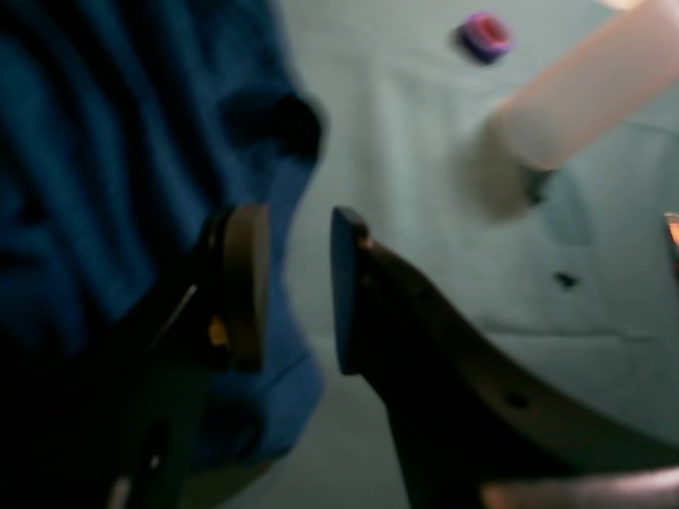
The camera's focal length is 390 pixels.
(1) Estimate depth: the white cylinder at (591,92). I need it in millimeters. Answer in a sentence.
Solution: The estimated depth of the white cylinder at (591,92) from the camera is 323 millimeters.
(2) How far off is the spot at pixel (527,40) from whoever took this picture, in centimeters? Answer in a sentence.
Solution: Seen from the camera, the spot at pixel (527,40) lies at a depth of 49 centimeters.
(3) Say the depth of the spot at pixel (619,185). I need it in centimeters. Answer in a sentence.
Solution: The spot at pixel (619,185) sits 45 centimeters from the camera.
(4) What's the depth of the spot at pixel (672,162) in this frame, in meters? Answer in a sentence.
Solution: From the viewpoint of this photo, the spot at pixel (672,162) is 0.54 meters away.
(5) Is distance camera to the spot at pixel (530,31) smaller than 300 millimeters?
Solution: No.
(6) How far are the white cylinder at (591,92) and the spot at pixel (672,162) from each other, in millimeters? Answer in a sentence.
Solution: Between the white cylinder at (591,92) and the spot at pixel (672,162), the distance is 314 millimeters.
